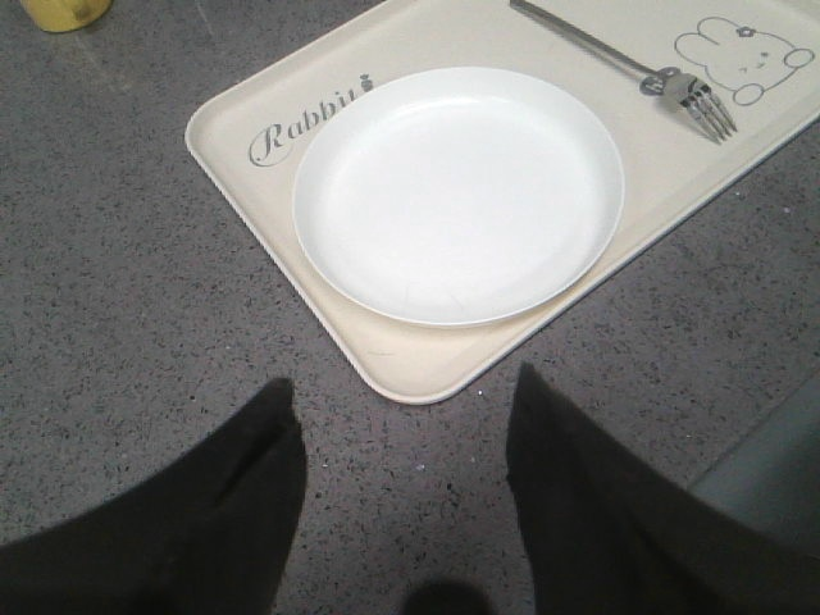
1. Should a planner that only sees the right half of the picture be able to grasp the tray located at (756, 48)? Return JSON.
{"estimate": "yes"}
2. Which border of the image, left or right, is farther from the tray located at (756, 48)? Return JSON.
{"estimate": "left"}
